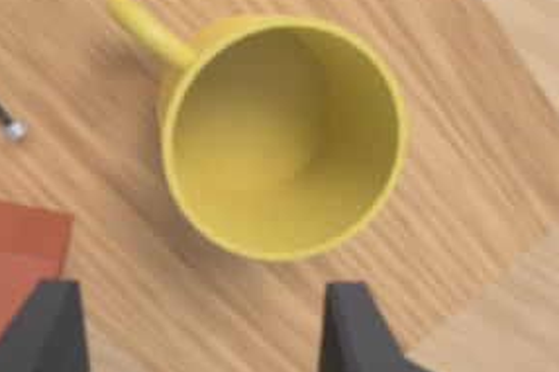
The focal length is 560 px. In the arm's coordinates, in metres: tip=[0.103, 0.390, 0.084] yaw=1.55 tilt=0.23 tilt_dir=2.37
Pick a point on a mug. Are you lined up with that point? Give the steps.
Mug: pixel (273, 130)
Going straight down, the gripper lands at: (174, 172)
Offset right in the image ≈ 0.054 m
Offset up in the image ≈ -0.003 m
Image right, in the arm's axes = (cos(yaw), sin(yaw)) = (cos(1.55), sin(1.55)) = (0.021, 1.000)
Image up, in the arm's axes = (-sin(yaw), cos(yaw)) = (-1.000, 0.021)
Move = offset right × image right + offset up × image up = 0.054 × (0.021, 1.000) + (-0.003) × (-1.000, 0.021) = (0.004, 0.054) m
Goal = tip + move = (0.103, 0.390) + (0.004, 0.054) = (0.107, 0.444) m
Distance to move = √(0.004² + 0.054²) = 0.054 m
Lined up (within 0.02 m)? 0.054 ≥ 0.02, so no
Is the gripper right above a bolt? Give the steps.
Bolt: pixel (10, 126)
Going straight down, the gripper lands at: (174, 172)
Offset right in the image ≈ -0.071 m
Offset up in the image ≈ 0.004 m
Image right, in the arm's axes = (cos(yaw), sin(yaw)) = (cos(1.55), sin(1.55)) = (0.021, 1.000)
Image up, in the arm's axes = (-sin(yaw), cos(yaw)) = (-1.000, 0.021)
Move = offset right × image right + offset up × image up = -0.071 × (0.021, 1.000) + 0.004 × (-1.000, 0.021) = (-0.005, -0.071) m
Goal = tip + move = (0.103, 0.390) + (-0.005, -0.071) = (0.098, 0.319) m
Distance to move = √((-0.005)² + (-0.071)²) = 0.071 m
Lined up (within 0.02 m)? 0.071 ≥ 0.02, so no
